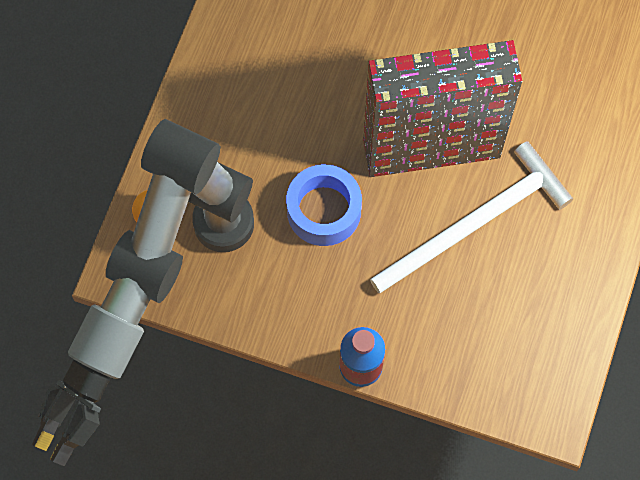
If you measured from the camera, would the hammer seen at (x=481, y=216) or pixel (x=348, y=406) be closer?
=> The hammer seen at (x=481, y=216).
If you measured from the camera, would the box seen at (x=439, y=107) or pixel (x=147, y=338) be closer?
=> The box seen at (x=439, y=107).
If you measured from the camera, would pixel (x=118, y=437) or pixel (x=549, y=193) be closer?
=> Pixel (x=549, y=193).
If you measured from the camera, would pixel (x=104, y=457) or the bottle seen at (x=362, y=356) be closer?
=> The bottle seen at (x=362, y=356).
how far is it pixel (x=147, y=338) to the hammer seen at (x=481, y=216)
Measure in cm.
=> About 108cm.
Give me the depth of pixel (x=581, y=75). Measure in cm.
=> About 240cm.
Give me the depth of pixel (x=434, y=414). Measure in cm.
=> About 223cm.
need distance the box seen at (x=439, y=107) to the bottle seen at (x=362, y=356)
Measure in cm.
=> About 35cm.
